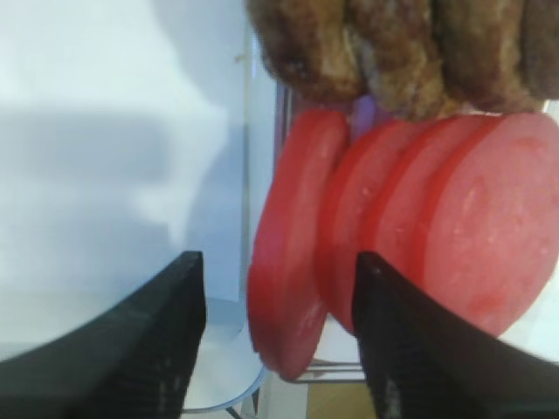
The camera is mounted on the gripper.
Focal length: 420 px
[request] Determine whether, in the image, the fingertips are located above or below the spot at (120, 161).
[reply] below
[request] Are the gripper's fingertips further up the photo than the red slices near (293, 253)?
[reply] no
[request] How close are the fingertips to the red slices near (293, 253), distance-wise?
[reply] 1.0in
